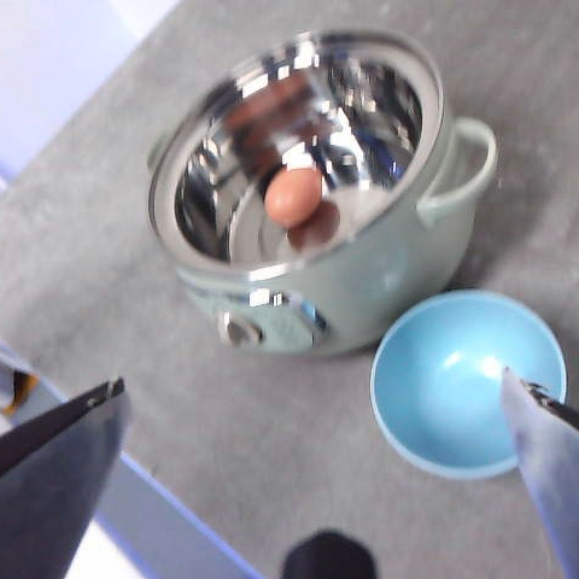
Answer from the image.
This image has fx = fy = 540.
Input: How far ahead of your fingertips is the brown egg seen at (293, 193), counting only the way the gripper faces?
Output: 329 mm.
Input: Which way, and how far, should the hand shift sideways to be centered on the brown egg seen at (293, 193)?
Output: Left: 21 mm.
